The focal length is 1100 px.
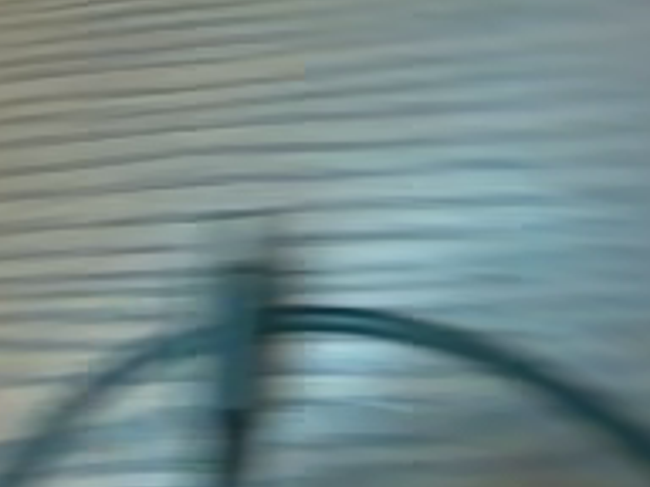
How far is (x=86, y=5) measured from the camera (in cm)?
19.0

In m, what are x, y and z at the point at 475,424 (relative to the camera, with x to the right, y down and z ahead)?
(0.021, 0.027, 0.172)

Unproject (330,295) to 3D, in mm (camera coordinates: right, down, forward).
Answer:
(0, 8, 177)

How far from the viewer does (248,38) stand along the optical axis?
185mm

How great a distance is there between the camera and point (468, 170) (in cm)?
17.8

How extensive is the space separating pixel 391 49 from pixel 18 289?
0.073 metres

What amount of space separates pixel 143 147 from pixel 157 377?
39 mm

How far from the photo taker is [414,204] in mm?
178

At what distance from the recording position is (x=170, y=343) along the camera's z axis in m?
0.178

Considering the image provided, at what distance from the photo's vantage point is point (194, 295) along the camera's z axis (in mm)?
179

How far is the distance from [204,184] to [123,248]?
17mm

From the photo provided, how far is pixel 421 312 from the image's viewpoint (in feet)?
0.574

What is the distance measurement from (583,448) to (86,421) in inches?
2.98

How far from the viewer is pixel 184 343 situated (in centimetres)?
17.8

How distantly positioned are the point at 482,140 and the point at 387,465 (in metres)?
0.052

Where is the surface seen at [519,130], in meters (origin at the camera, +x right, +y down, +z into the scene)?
(0.028, -0.017, 0.178)

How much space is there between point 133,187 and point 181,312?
0.023 metres

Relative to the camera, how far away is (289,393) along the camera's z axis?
0.175m
